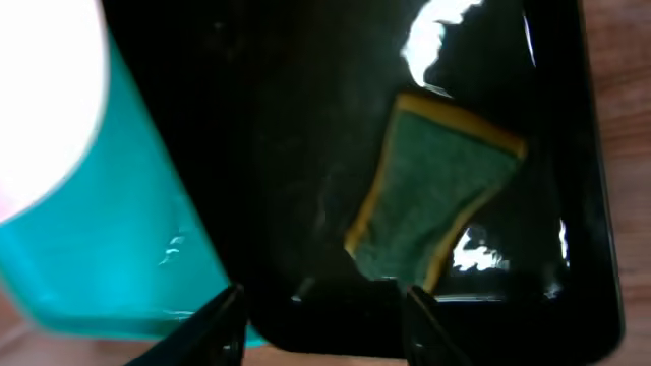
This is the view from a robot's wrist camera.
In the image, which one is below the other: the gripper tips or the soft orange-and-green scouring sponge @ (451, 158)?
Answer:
The gripper tips.
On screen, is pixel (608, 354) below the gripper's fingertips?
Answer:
Yes.
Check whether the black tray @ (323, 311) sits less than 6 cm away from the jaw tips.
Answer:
No.
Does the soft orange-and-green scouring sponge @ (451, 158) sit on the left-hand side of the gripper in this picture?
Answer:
No.
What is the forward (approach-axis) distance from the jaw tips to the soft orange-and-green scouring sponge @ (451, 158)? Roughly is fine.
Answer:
Roughly 6 cm.
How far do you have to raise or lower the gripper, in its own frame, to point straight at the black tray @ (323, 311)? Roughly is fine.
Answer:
10 cm down.
